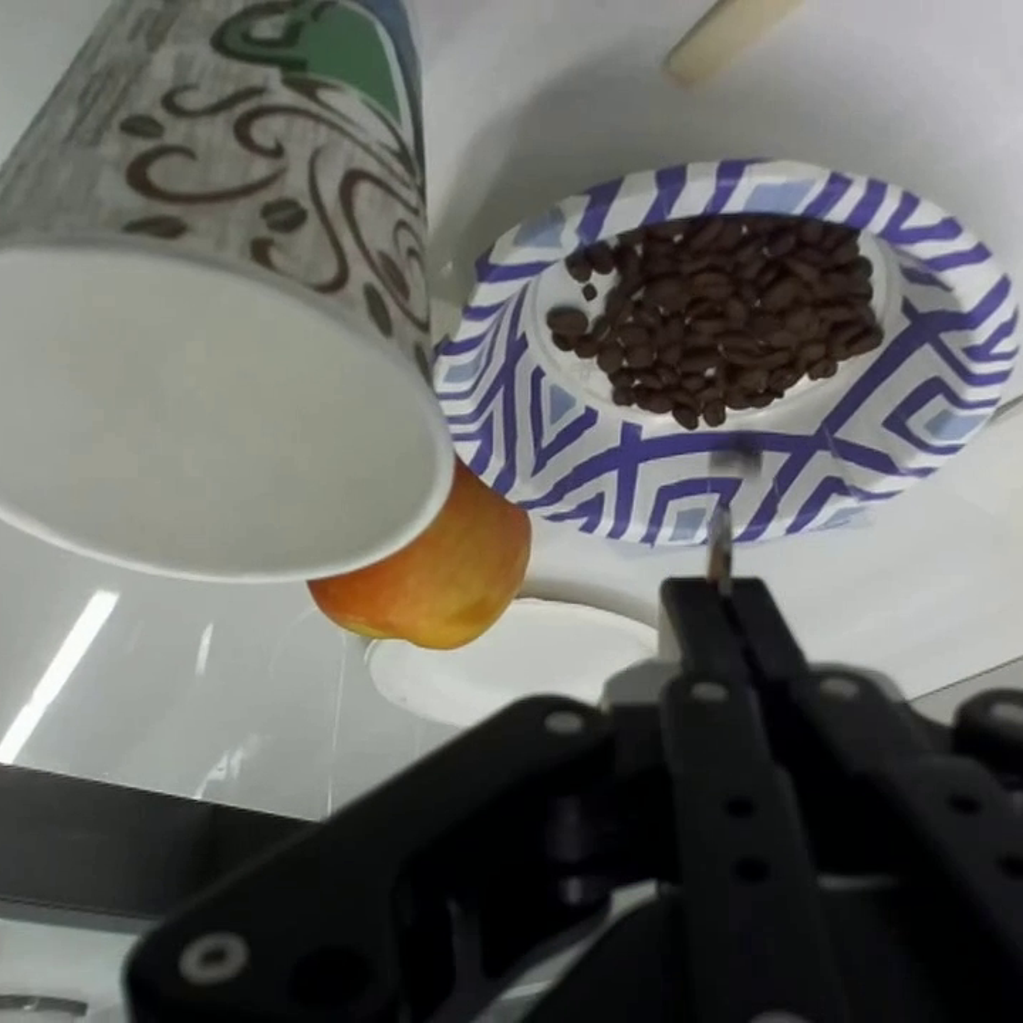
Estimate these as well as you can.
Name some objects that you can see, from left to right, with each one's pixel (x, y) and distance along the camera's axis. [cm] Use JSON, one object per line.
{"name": "orange fruit", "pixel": [446, 587], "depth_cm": 31.1}
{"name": "blue patterned paper bowl", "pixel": [532, 419], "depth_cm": 29.9}
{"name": "white plate", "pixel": [537, 647], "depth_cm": 46.1}

